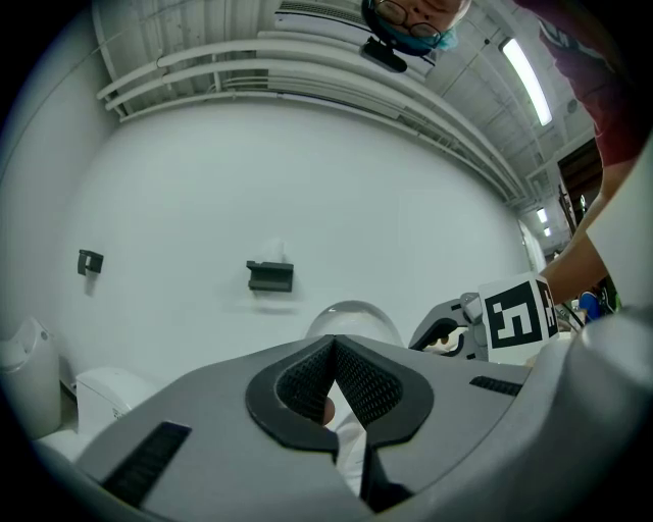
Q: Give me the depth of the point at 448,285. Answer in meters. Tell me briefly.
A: The point at 448,285 sits 0.814 m from the camera.
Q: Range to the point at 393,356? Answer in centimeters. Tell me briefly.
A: From the viewpoint of this photo, the point at 393,356 is 7.3 cm away.
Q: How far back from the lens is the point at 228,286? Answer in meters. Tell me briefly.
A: The distance between the lens and the point at 228,286 is 0.527 m.
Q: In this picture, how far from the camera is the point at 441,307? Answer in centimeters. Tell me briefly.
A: Relative to the camera, the point at 441,307 sits at a depth of 18.9 cm.
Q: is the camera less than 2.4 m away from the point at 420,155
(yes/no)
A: yes
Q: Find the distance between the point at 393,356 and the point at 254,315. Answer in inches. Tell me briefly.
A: A string stretched from the point at 393,356 to the point at 254,315 would measure 22.7 in.
